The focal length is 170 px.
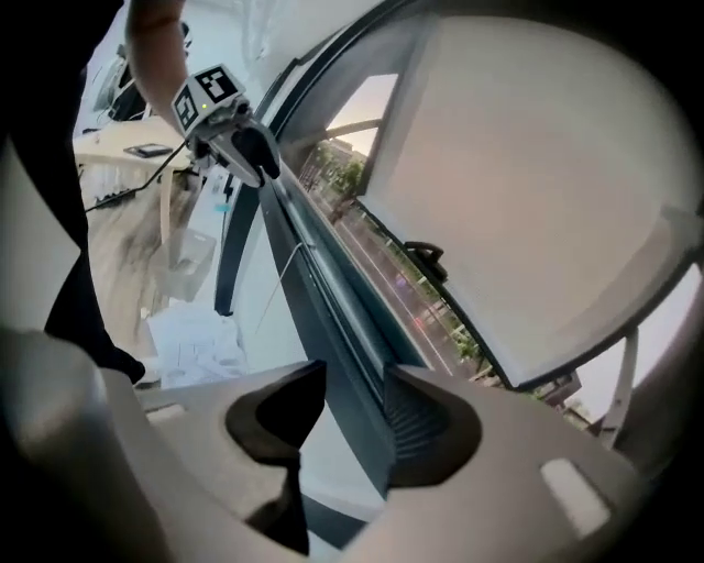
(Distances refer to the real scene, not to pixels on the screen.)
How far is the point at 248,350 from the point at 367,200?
81.1 cm

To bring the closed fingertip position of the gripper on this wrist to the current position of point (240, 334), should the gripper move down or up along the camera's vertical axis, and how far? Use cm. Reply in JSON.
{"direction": "down", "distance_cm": 21.3}

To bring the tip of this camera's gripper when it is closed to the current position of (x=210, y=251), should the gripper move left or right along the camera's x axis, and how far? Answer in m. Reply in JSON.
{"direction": "left", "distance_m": 0.843}

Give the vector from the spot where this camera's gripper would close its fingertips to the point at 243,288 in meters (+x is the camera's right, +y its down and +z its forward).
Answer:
(-0.497, -0.015, 0.586)

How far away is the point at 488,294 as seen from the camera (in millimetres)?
328

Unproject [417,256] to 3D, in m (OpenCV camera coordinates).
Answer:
(0.187, -0.068, 0.457)

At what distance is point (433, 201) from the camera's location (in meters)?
0.41

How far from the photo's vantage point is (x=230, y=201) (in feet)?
5.35

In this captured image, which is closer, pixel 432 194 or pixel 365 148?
pixel 432 194

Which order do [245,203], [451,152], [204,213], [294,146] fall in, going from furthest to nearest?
[204,213] > [245,203] > [294,146] > [451,152]

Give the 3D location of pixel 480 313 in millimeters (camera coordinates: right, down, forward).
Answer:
(315, 83, 348)

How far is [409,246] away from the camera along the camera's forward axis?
371 millimetres

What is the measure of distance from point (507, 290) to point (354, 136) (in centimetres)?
62.5

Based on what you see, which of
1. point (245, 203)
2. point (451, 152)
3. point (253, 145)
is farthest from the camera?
point (245, 203)

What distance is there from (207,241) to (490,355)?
1404 millimetres

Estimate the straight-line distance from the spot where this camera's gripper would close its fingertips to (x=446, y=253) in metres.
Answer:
0.42

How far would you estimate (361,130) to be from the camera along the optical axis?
17.14 inches

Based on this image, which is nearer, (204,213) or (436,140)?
(436,140)

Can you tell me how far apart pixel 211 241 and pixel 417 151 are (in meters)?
1.16

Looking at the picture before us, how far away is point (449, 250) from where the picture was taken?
0.40 metres

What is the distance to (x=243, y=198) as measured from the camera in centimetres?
47.8

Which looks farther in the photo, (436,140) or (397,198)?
(397,198)

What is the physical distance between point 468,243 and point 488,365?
30.7cm

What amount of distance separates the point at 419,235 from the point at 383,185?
0.774ft

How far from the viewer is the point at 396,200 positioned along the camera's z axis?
50.8cm

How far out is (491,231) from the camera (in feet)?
0.99

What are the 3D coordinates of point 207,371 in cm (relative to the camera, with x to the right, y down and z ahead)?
(-56.2, 35.2, 47.5)
